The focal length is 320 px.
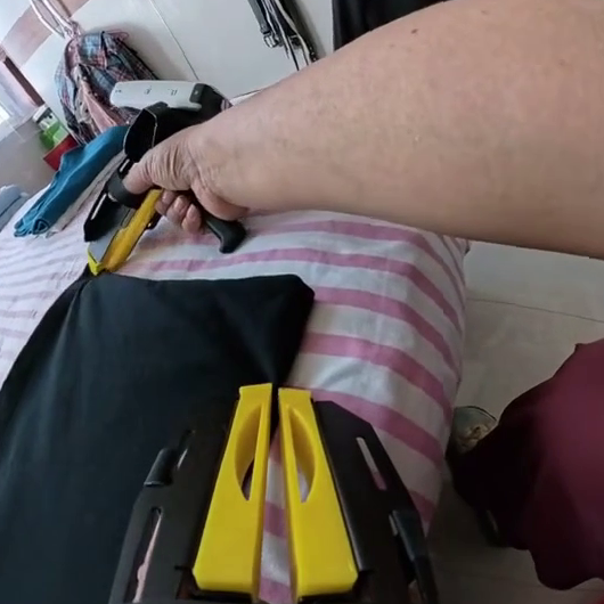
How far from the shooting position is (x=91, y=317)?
0.357 metres

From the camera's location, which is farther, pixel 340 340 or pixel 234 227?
pixel 234 227

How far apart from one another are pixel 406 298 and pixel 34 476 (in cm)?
43.2

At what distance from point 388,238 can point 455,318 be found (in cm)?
10.7

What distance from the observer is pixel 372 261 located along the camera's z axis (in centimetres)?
29.6

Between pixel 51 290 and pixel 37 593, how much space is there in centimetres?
53.0

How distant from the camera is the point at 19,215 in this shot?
1.130 meters

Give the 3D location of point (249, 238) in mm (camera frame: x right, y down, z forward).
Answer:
(-59, -74, 368)

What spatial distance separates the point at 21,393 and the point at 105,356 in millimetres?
187

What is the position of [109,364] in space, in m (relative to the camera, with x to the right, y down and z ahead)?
(-0.201, 0.056, 0.294)

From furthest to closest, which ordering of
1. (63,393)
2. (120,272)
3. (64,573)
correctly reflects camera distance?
(120,272)
(63,393)
(64,573)

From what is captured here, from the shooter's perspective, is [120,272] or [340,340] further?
[120,272]

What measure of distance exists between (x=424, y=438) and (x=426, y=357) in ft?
0.226

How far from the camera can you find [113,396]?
0.875 ft

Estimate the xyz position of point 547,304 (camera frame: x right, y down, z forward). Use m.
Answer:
(0.951, -0.049, 1.066)

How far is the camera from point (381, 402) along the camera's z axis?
0.218 metres

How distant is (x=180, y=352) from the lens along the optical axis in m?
0.263

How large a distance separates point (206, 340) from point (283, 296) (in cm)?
7.3

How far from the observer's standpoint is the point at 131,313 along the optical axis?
320 millimetres

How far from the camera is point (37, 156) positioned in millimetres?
1932

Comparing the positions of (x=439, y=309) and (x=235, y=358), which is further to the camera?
(x=439, y=309)

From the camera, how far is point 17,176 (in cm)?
180.4

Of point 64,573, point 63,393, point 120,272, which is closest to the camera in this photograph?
point 64,573
